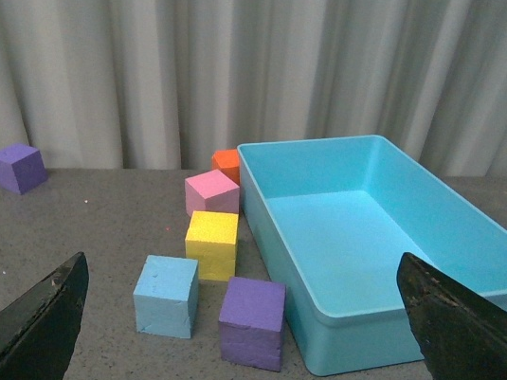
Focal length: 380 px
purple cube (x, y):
(252, 321)
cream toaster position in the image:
No cream toaster visible
